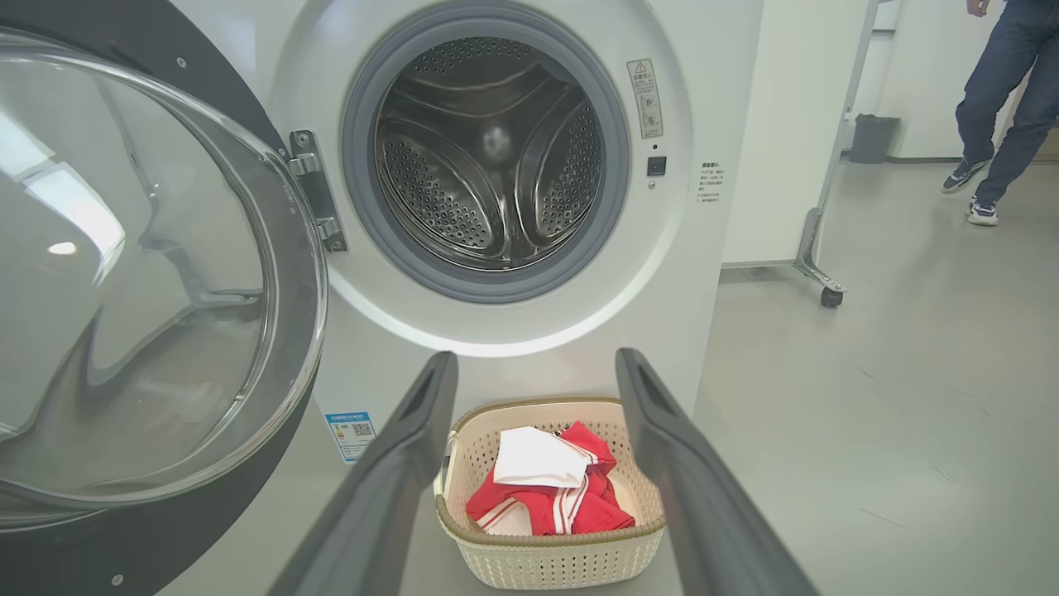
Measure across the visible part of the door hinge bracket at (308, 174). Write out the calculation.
Actual size ≈ 14.1 cm
Edge pixels: (295, 130), (331, 251)
Apparent size = √((331 - 295)² + (251 - 130)²) = 126 px
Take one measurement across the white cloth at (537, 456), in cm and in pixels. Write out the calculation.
Actual size ≈ 12.7 cm
Edge pixels: (498, 454), (592, 461)
Apparent size = √((592 - 498)² + (461 - 454)²) = 94 px
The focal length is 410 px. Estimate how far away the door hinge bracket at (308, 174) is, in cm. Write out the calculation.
Distance from the camera = focal length · actual size / apparent size = 410 · 14.1 / 126 = 45.9 cm
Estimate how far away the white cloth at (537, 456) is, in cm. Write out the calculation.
Distance from the camera = focal length · actual size / apparent size = 410 · 12.7 / 94 = 55.4 cm
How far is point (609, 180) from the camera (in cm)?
49.0
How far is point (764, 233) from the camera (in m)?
1.202
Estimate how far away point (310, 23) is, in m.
0.394
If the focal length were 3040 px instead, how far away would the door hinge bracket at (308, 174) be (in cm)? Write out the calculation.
Distance from the camera = focal length · actual size / apparent size = 3040 · 14.1 / 126 = 340.2 cm
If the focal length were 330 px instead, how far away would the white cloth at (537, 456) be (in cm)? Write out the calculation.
Distance from the camera = focal length · actual size / apparent size = 330 · 12.7 / 94 = 44.6 cm
